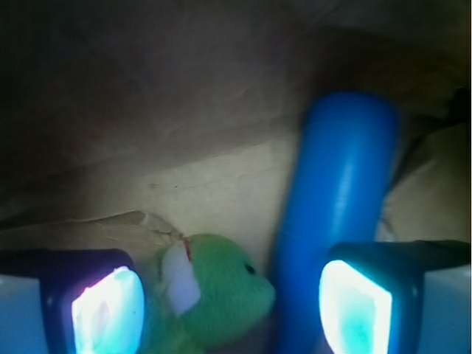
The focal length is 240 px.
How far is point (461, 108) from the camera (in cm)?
10.3
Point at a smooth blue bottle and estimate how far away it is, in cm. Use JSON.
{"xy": [340, 182], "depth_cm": 8.4}
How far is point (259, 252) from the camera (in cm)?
10.3
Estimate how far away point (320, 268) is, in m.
0.08
